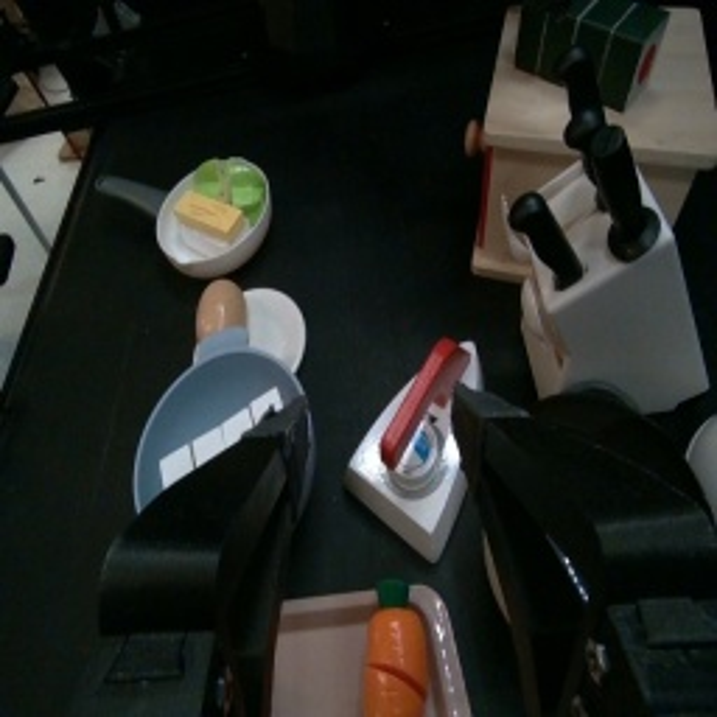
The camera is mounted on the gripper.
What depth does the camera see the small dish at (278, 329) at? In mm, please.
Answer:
About 417 mm
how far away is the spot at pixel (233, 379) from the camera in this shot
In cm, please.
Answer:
About 34.9 cm
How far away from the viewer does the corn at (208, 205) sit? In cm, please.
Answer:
About 47.6 cm
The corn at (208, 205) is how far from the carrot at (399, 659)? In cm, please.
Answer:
About 38.9 cm
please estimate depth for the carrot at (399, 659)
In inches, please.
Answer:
About 9.5 in
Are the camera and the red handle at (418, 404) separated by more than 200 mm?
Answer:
Yes
